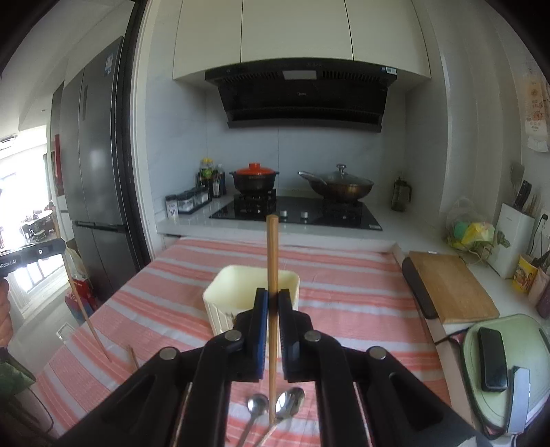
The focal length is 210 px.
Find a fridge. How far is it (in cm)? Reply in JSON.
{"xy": [106, 218], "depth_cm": 92.0}
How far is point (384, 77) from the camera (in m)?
0.64
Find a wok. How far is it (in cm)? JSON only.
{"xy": [339, 185], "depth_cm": 84.1}
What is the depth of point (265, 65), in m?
0.71
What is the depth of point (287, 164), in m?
1.25
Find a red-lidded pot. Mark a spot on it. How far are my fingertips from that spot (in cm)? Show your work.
Where the fingertips would meet: at (273, 296), depth ≈ 12.9 cm
Red-lidded pot: at (256, 179), depth ≈ 98.3 cm
Forward = object depth - fingertip depth = 98.3 - 12.9 = 85.4 cm
Right of the fingertips ≈ -7.1 cm
Down from the fingertips ≈ -31.6 cm
Total distance = √(forward² + right² + down²) = √(85.4² + (-7.1)² + (-31.6)²) = 91.3 cm
